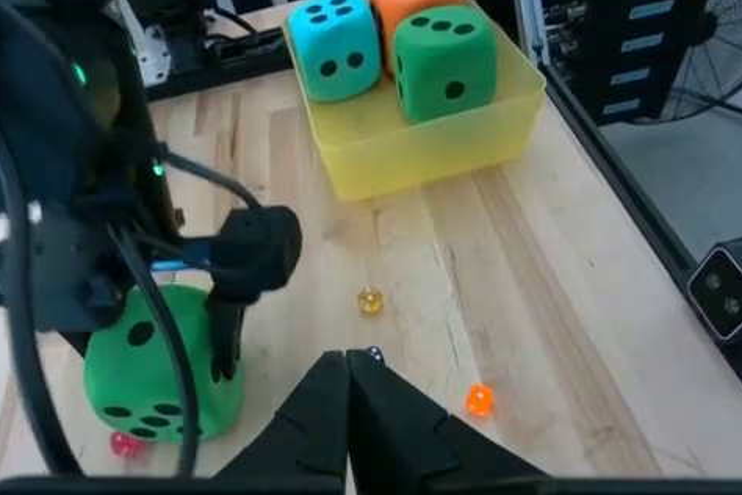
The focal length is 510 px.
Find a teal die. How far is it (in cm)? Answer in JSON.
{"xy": [332, 24], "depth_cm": 48.8}
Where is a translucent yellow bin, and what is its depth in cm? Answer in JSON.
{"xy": [384, 155], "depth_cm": 41.4}
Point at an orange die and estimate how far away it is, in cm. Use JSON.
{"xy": [481, 393], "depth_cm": 30.7}
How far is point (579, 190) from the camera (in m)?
0.402
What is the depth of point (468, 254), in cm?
38.8
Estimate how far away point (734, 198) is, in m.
1.404
